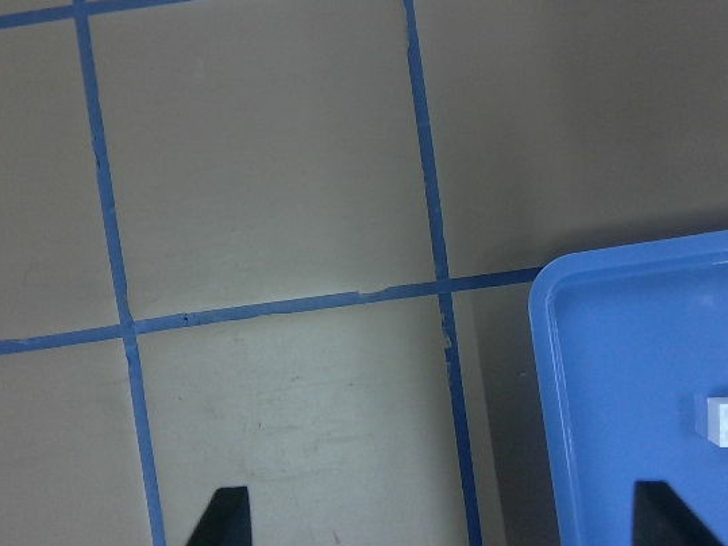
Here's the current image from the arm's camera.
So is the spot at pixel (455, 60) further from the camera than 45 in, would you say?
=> No.
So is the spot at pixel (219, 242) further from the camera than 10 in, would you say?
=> Yes.
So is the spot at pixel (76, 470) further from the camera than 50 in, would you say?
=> No.
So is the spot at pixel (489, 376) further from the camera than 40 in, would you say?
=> No.
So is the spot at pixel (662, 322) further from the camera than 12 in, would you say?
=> Yes.
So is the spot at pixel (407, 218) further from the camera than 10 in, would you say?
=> Yes.
